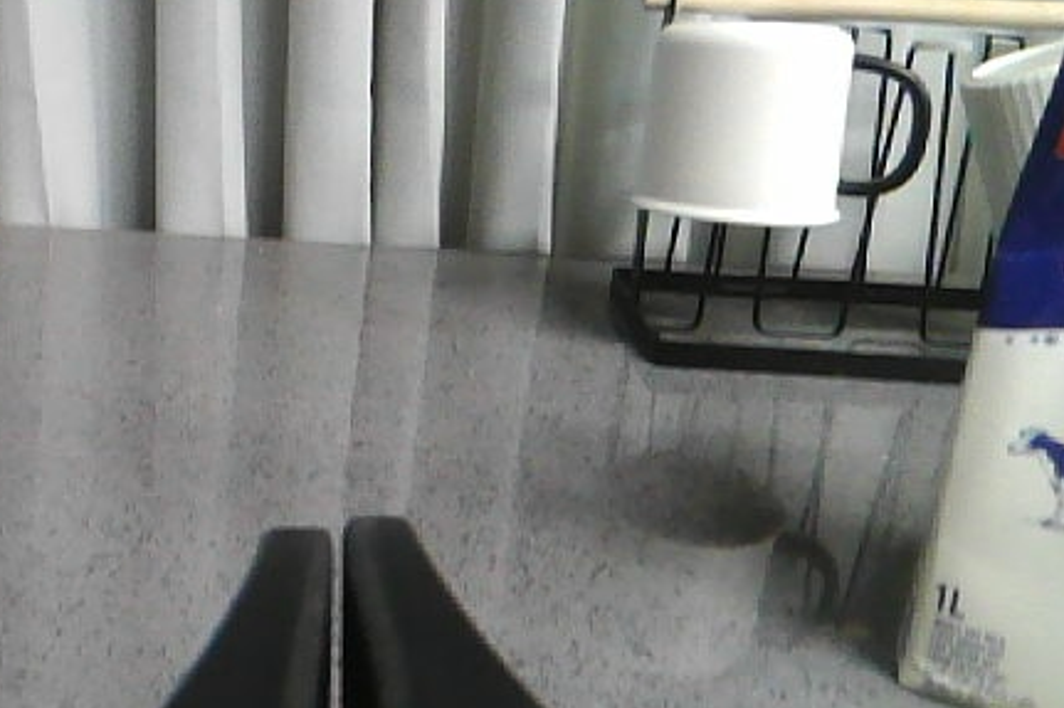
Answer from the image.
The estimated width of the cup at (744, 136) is 3.5in.
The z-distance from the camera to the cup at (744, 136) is 21.3in.
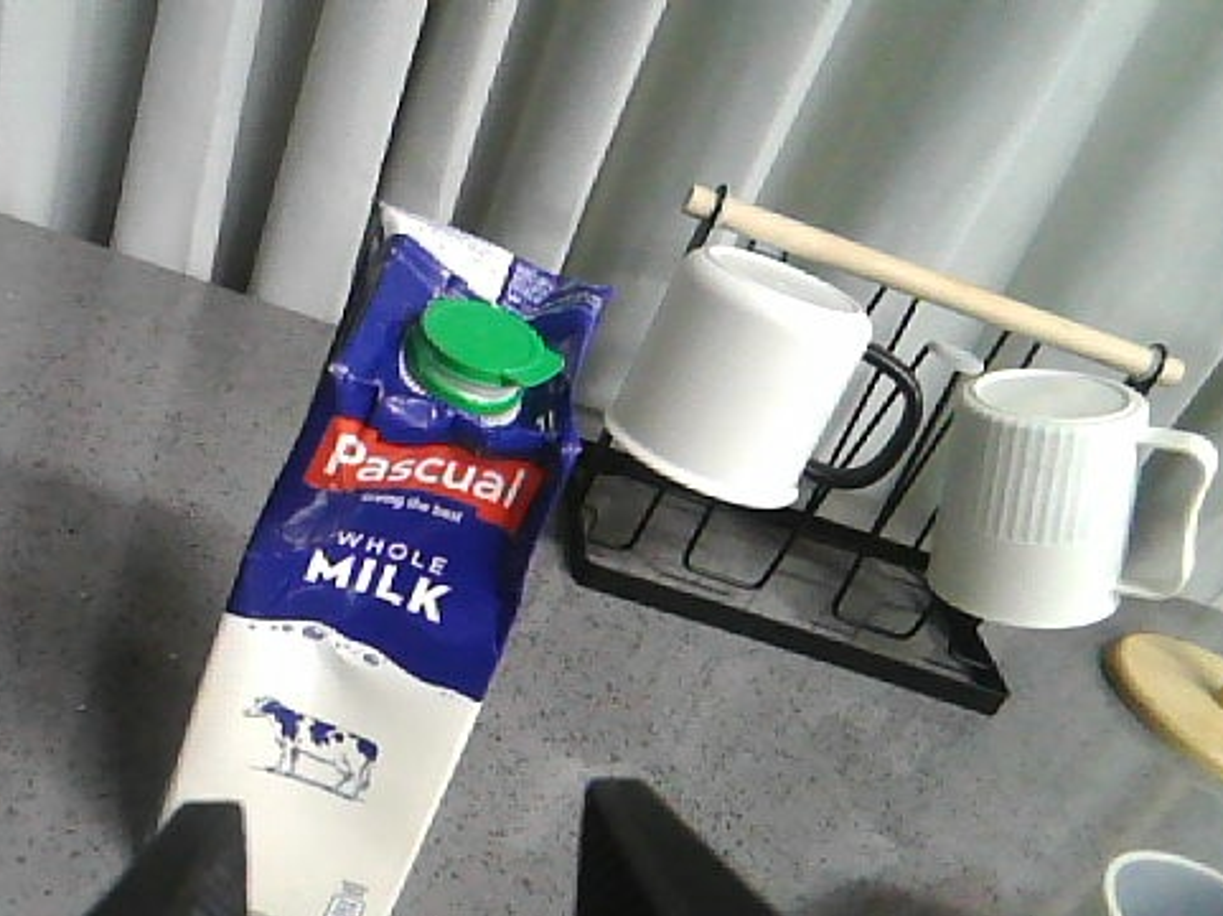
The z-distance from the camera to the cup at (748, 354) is 20.5in.
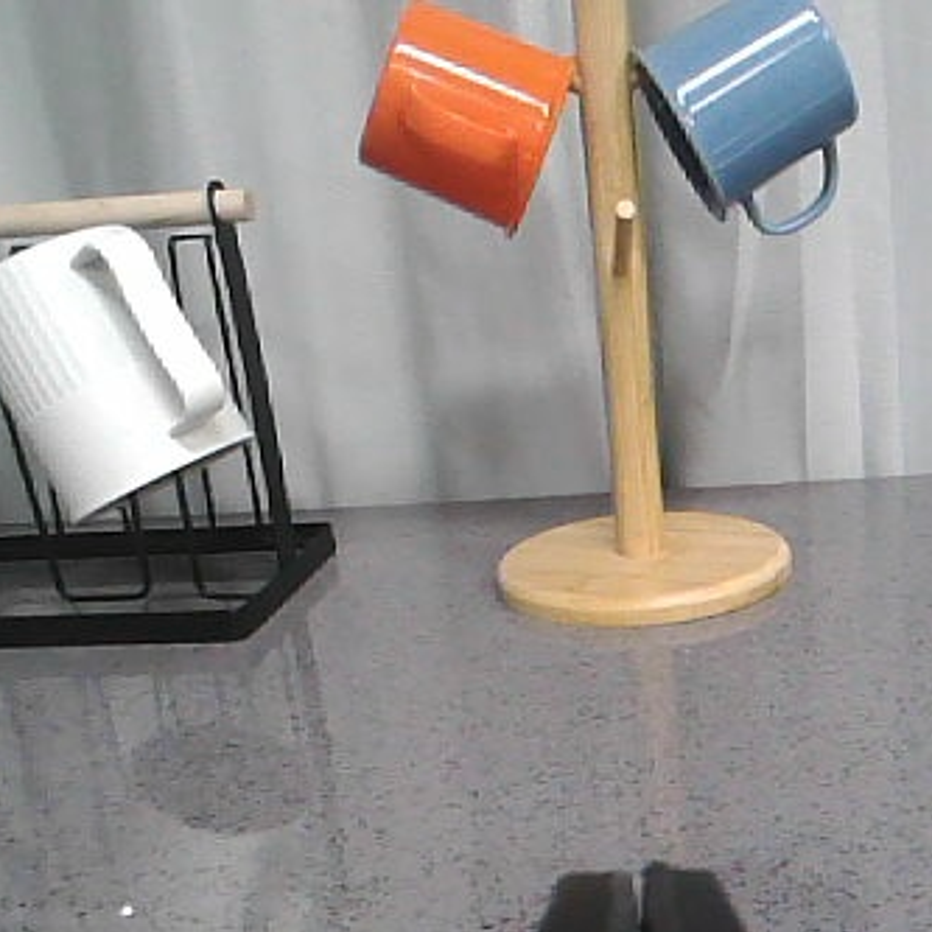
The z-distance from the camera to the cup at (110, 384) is 21.7in.
